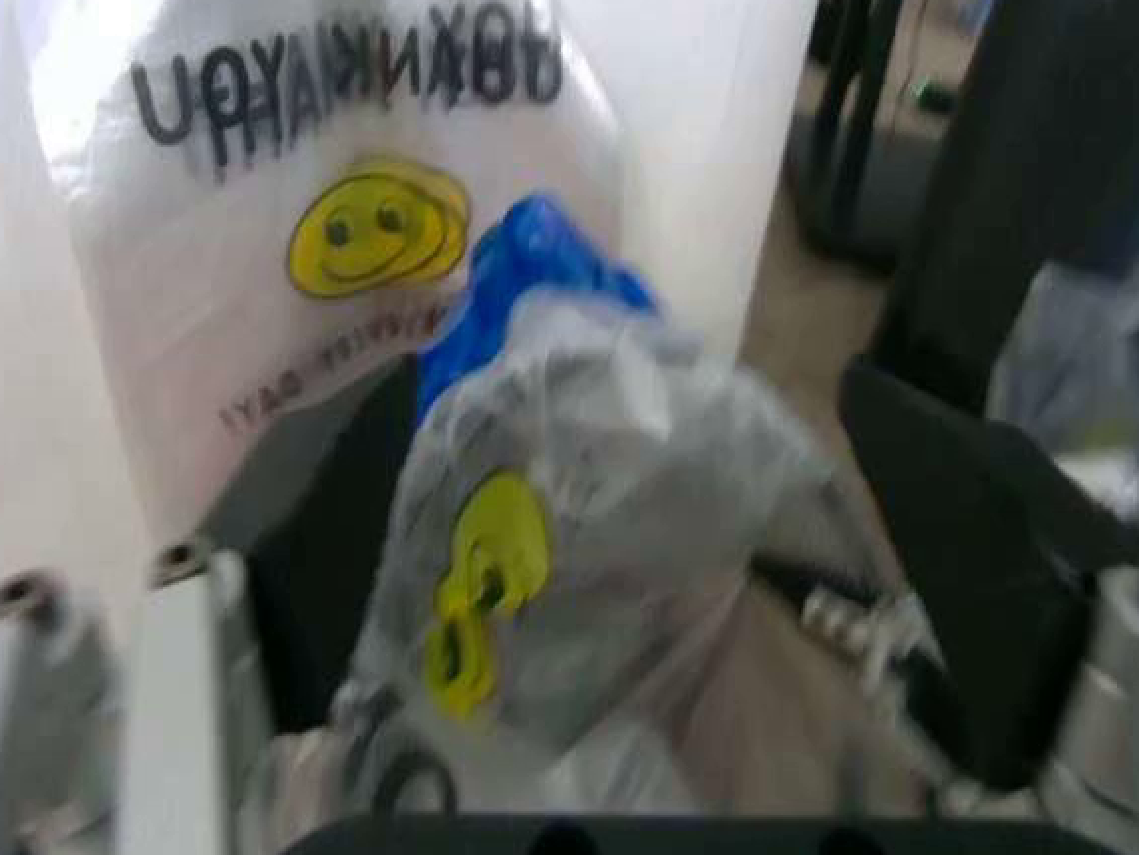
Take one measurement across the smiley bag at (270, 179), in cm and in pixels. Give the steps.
Real size ~ 29.2 cm
Edge pixels: (73, 235), (597, 87)
Size in pixels = sqrt((597 - 73)**2 + (235 - 87)**2) = 544 px
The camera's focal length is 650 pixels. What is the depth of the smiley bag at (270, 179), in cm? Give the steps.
Depth = focal length * real size / size in pixels = 650 * 29.2 / 544 = 34.9 cm
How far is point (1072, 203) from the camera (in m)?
0.641
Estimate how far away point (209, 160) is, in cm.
32.3
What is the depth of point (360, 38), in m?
0.369
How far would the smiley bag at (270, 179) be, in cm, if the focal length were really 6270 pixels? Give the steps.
Depth = focal length * real size / size in pixels = 6270 * 29.2 / 544 = 336.6 cm
